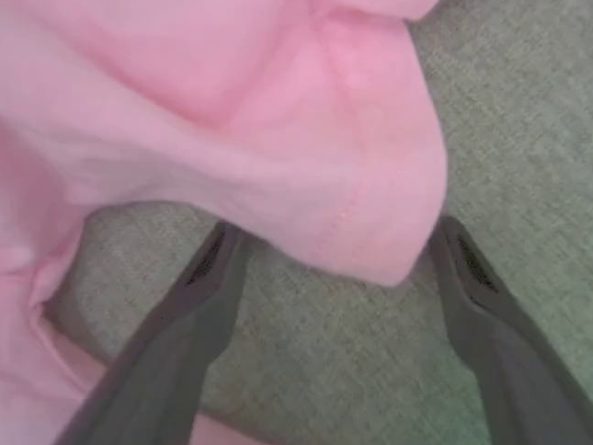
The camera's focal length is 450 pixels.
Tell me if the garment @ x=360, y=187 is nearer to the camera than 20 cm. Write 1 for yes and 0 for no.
1
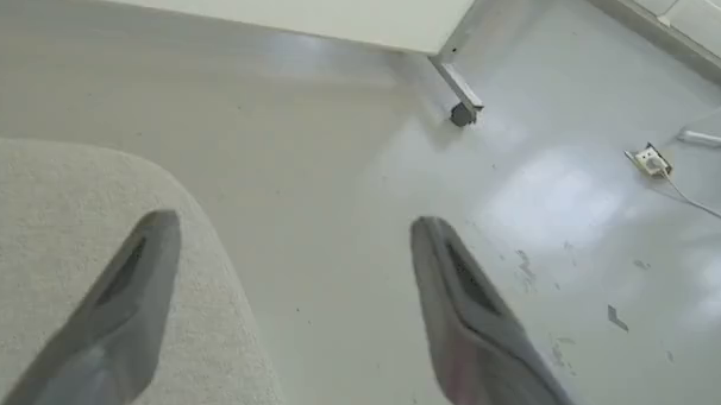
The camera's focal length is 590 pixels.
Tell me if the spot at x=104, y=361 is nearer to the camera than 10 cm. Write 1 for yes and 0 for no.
1
